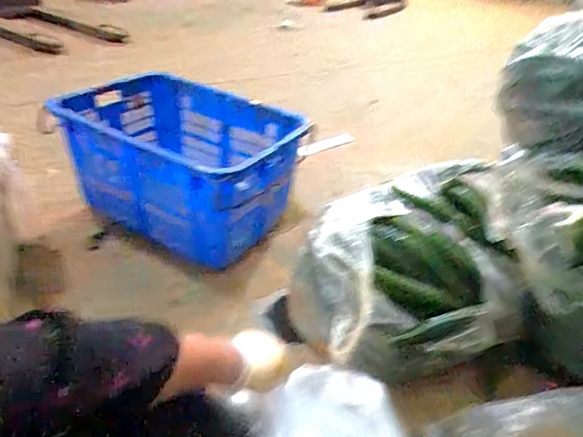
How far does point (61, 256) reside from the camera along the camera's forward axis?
1.197m

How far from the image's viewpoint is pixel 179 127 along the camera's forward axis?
148.6 centimetres

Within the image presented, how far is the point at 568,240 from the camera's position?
0.665m

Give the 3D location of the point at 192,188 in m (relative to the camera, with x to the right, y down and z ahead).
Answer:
(-0.260, -0.079, 1.121)

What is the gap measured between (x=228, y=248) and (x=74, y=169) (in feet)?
1.717

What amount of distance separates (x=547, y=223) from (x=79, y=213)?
1.194m

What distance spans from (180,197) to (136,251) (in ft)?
0.772

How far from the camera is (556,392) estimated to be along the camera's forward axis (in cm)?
67.3

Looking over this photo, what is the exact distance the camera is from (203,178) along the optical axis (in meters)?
1.072

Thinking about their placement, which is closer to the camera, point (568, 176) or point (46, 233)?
point (568, 176)

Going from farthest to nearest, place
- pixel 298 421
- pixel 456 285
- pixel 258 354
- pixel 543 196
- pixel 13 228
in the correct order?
1. pixel 13 228
2. pixel 543 196
3. pixel 456 285
4. pixel 298 421
5. pixel 258 354

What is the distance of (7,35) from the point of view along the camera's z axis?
2.110 metres

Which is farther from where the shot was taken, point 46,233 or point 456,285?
point 46,233

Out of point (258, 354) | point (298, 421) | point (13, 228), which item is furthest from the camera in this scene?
point (13, 228)

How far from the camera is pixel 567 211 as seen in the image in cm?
66.8

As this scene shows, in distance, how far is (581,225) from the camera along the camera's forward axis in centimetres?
64.6

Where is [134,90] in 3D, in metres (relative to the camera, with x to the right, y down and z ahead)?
(-0.508, -0.414, 1.374)

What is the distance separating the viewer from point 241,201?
1115mm

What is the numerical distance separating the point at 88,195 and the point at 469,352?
3.646 feet

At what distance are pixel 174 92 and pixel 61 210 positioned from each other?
48.7 cm

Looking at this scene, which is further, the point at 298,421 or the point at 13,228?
the point at 13,228

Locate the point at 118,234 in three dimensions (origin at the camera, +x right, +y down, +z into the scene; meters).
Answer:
(-0.512, 0.047, 1.260)

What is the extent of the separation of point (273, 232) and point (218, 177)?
365 millimetres
